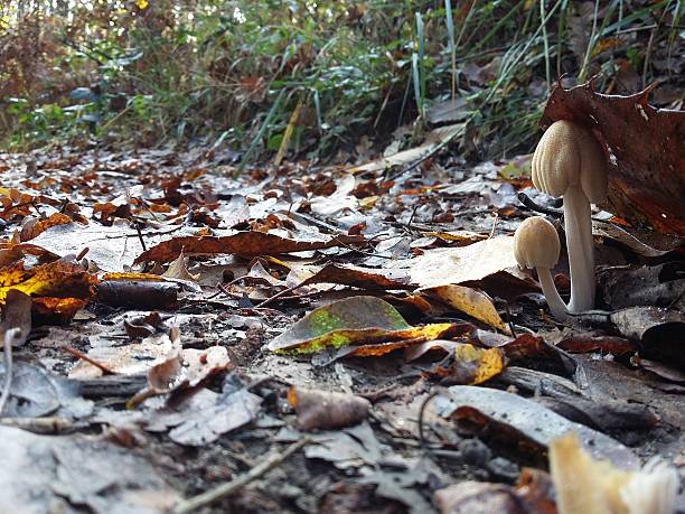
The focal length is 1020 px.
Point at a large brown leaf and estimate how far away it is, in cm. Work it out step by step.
Pixel: (238, 246)
Opposite edges: (135, 260), (362, 240)
Span in pixels = √((362 - 135)² + (260 - 240)²) = 228 px
Real span ≈ 9.9 cm
Distance from the camera = focal length · real span / span in pixels = 1020 · 9.9 / 228 = 44.3 cm
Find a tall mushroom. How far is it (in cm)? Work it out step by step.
Pixel: (579, 189)
Opposite edges: (565, 120), (585, 308)
Span in pixels = √((585 - 565)² + (308 - 120)²) = 189 px
Real span ≈ 6.7 cm
Distance from the camera = focal length · real span / span in pixels = 1020 · 6.7 / 189 = 36.2 cm
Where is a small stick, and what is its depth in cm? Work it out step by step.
Pixel: (88, 360)
Opposite edges: (62, 346), (114, 374)
Span in pixels = √((114 - 62)² + (374 - 346)²) = 59 px
Real span ≈ 1.8 cm
Distance from the camera = focal length · real span / span in pixels = 1020 · 1.8 / 59 = 31.1 cm
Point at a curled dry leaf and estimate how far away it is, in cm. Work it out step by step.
Pixel: (634, 161)
Opposite edges: (582, 84), (684, 234)
Span in pixels = √((684 - 582)² + (234 - 84)²) = 181 px
Real span ≈ 6.4 cm
Distance from the camera = focal length · real span / span in pixels = 1020 · 6.4 / 181 = 36.1 cm
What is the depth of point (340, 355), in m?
0.327
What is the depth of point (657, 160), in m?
0.355
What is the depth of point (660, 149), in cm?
35.0
